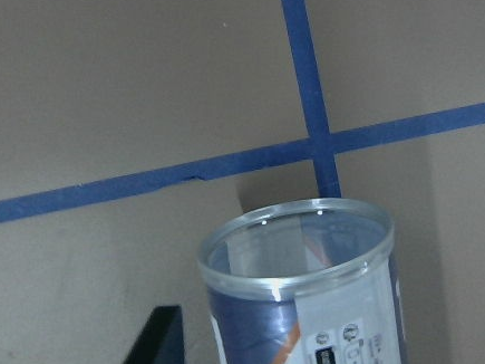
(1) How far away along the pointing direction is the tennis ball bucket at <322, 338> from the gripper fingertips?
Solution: Still 0.3 inches.
